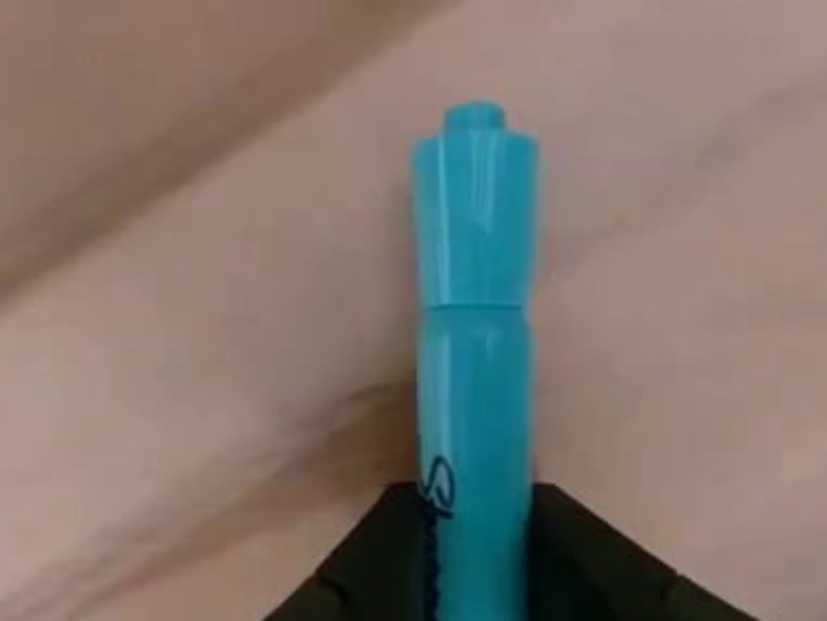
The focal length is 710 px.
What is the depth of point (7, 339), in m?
0.110
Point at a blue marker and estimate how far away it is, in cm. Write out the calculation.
Position in the image: (474, 163)
Endpoints: (422, 441), (530, 441)
Size in the image = 530 - 422 = 108 px
Real size ≈ 1.5 cm
Depth = focal length * real size / size in the image = 710 * 1.5 / 108 = 9.9 cm
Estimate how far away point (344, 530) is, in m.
0.113
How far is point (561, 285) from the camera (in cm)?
11.2
